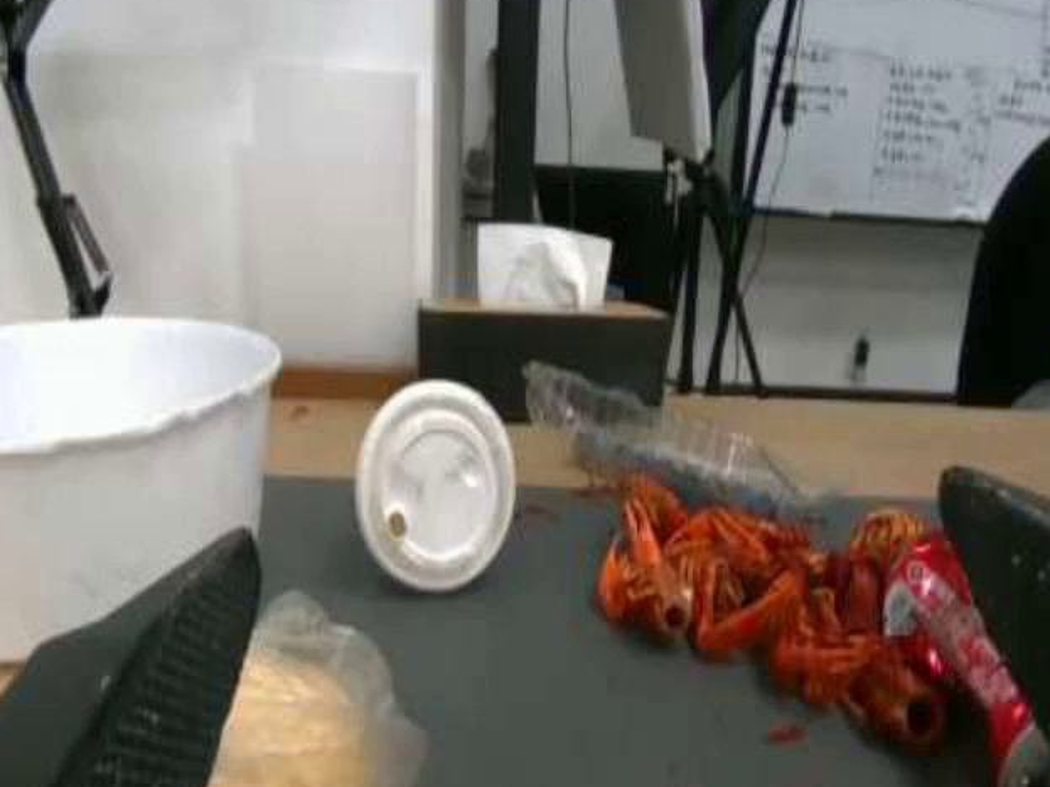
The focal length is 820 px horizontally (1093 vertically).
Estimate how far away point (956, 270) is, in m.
2.880
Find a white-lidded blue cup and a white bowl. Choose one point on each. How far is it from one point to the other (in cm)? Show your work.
White-lidded blue cup: at (437, 481), depth ≈ 45.4 cm
White bowl: at (39, 471), depth ≈ 35.6 cm
Difference across the image ≈ 16.4 cm
Depth difference = 45.4 − 35.6 = 9.8 cm
Total distance = √(difference across the image² + depth difference²) = √(16.4² + 9.8²) = 19.1 cm
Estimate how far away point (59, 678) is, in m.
0.084
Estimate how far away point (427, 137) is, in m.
0.797
